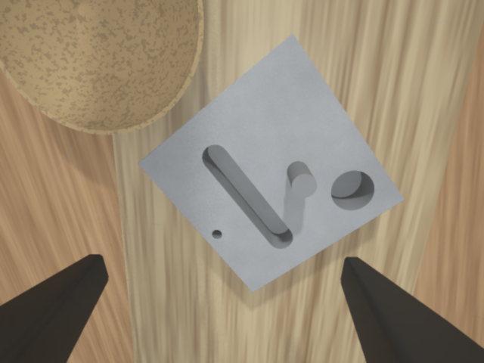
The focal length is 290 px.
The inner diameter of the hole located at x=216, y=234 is 6 millimeters.
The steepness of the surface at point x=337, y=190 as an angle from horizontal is 0°.
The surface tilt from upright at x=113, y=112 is 43°.
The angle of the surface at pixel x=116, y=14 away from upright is 90°.
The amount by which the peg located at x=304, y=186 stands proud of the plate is 27 millimeters.
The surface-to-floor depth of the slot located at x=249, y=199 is 20 millimeters.
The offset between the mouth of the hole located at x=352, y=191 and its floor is 23 millimeters.
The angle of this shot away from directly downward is 18°.
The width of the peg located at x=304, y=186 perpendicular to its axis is 12 millimeters.
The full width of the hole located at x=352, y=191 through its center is 25 millimeters.
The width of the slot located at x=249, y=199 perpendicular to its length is 16 millimeters.
